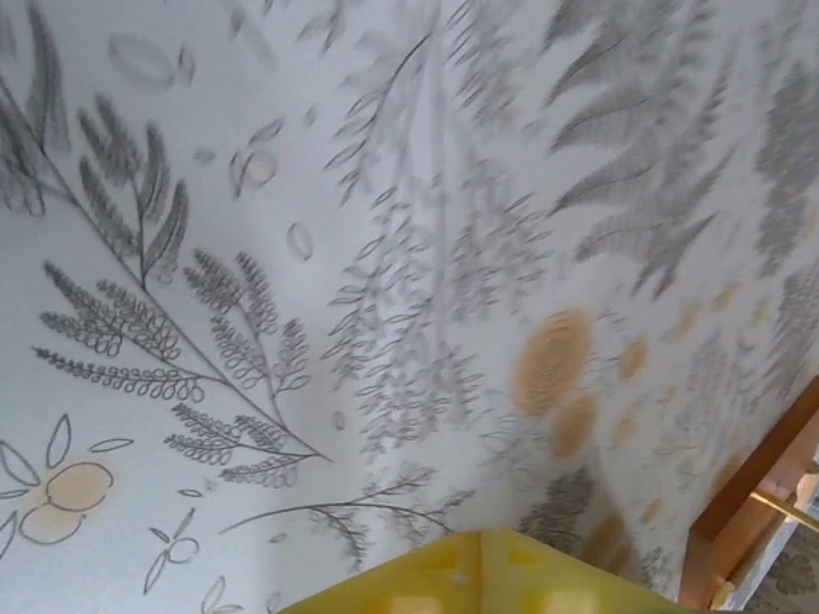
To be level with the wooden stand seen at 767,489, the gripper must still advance 29.7 cm.
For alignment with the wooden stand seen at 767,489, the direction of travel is right.
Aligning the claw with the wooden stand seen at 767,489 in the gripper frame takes 23.8 cm right and 23.1 cm down.
